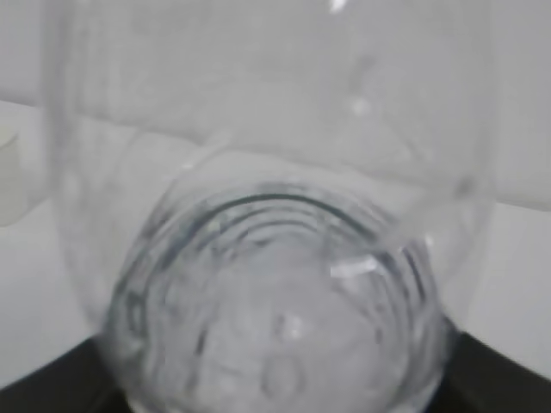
Work out how far the spot at pixel <53, 180> is from the camera's viewpoint. Give it in millimetres. Just the number. Answer: 481
Of the two, the spot at pixel <400, 190> and the spot at pixel <8, 40>, which one is farther back? Answer: spot at pixel <8, 40>
Where along the depth axis is the spot at pixel <62, 343>, counting from the camera (millimetres)? Just the number. Answer: 314
